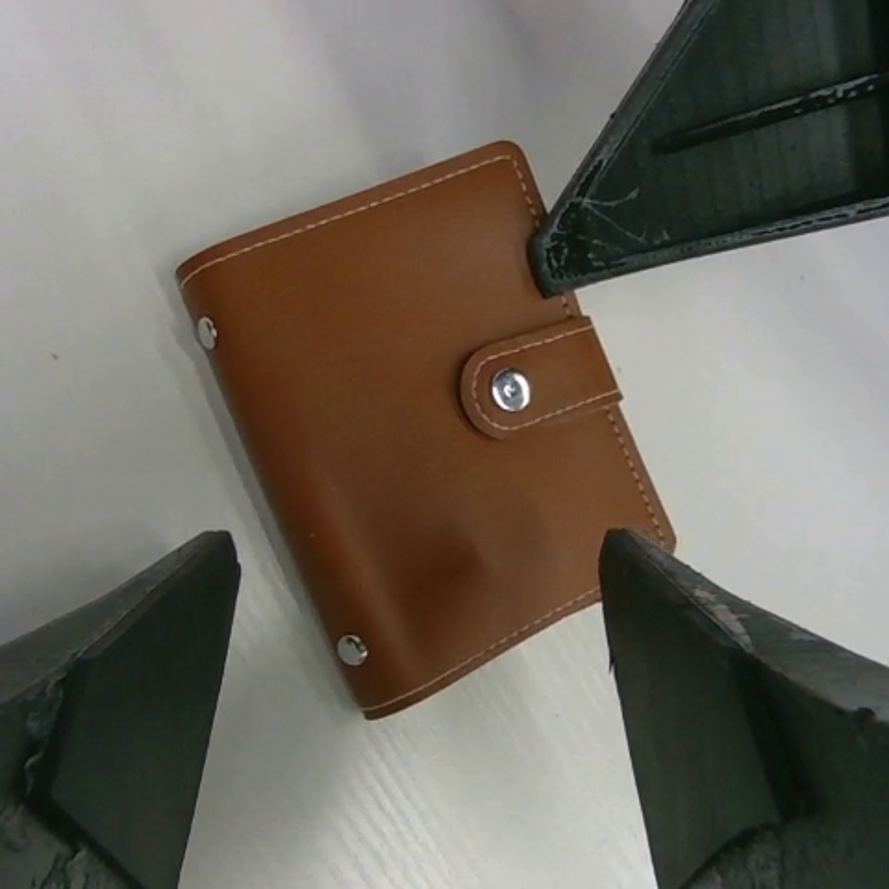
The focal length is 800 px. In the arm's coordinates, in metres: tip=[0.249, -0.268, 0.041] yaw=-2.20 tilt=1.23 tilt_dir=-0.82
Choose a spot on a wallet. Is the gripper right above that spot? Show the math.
Wallet: at (417, 380)
Where the gripper would land: (373, 562)
Error right in the picture ≈ 0.007 m
Error up in the picture ≈ 0.038 m
Picture right, in the arm's axes = (cos(yaw), sin(yaw)) = (cos(-2.20), sin(-2.20)) = (-0.589, -0.808)
Picture up, in the arm's axes = (-sin(yaw), cos(yaw)) = (0.808, -0.589)
Move = error right * picture right + error up * picture up = 0.007 * (-0.589, -0.808) + 0.038 * (0.808, -0.589) = (0.027, -0.028) m
Goal = tip + move = (0.249, -0.268) + (0.027, -0.028) = (0.276, -0.296) m
Length of the move = sqrt(0.027^2 + (-0.028)^2) = 0.039 m
Lined up (within 0.02 m)? 0.039 >= 0.02, so no
